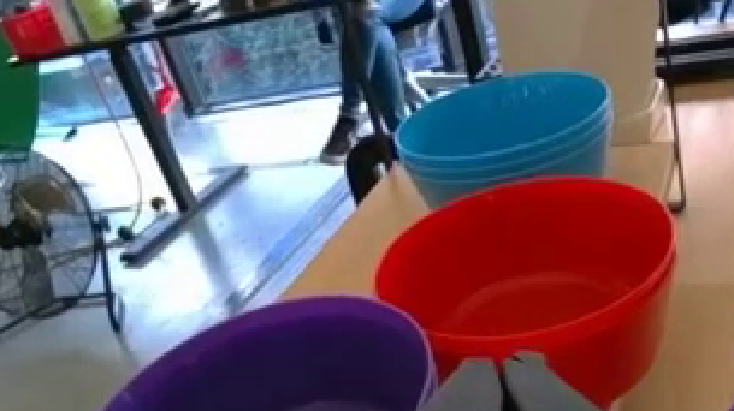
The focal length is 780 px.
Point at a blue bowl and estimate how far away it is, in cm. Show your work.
Location: (496, 123)
Edge pixels: (396, 141), (608, 101)
Apparent span = √((608 − 396)² + (141 − 101)²) = 216 px
True span ≈ 12.1 cm
Distance from the camera = focal length × true span / apparent span = 780 × 12.1 / 216 = 43.7 cm
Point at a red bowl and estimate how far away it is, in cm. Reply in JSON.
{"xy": [533, 267], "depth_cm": 38.0}
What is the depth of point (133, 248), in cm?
294.2
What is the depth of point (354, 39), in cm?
288.1
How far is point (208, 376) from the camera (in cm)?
29.6
